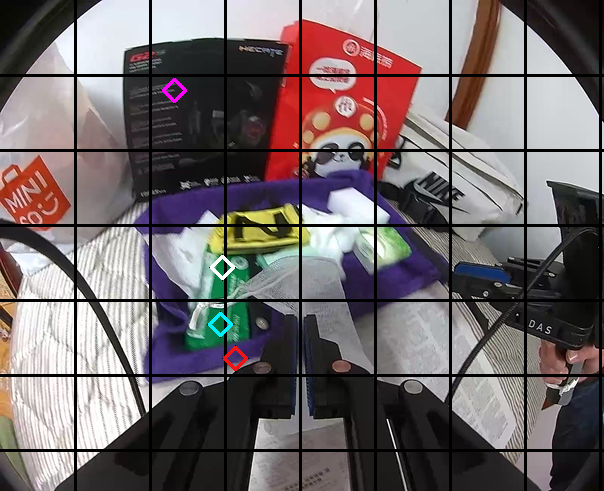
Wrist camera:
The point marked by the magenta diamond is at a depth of 19.0 cm.
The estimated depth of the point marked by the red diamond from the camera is 15.7 cm.
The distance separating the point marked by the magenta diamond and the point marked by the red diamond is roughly 29.8 cm.
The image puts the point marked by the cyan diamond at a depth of 18.9 cm.
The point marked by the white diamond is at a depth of 22.8 cm.
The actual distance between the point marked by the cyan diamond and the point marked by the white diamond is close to 6.3 cm.
